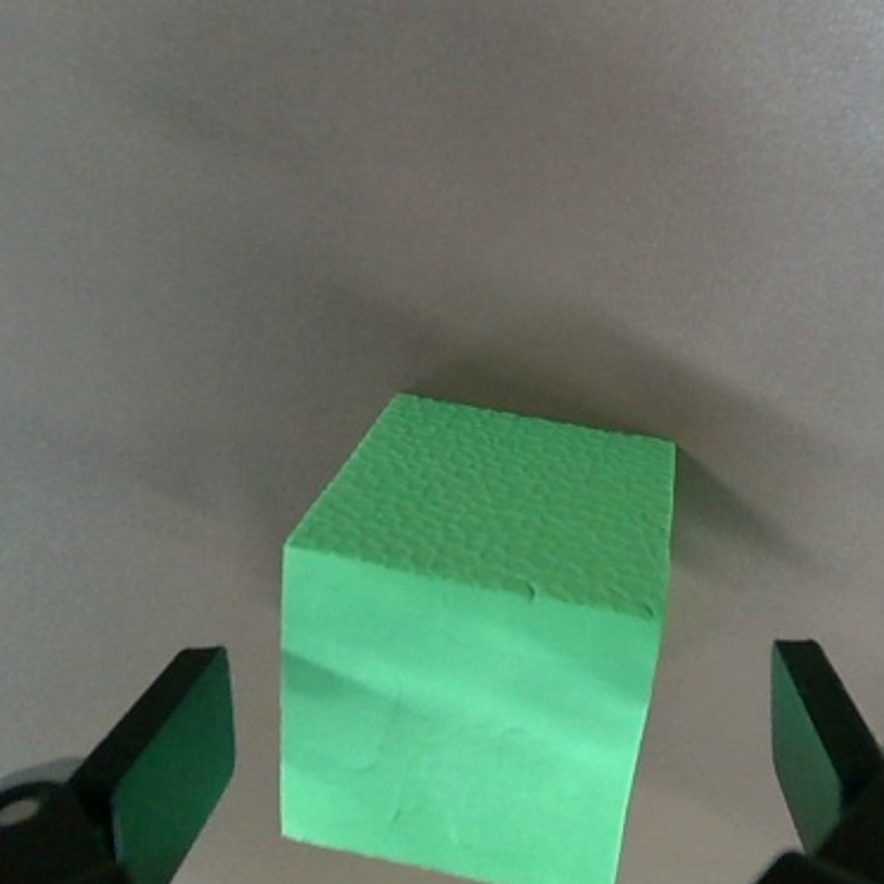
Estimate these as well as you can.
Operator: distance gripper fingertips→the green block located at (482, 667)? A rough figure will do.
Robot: I'd put it at 1 in.
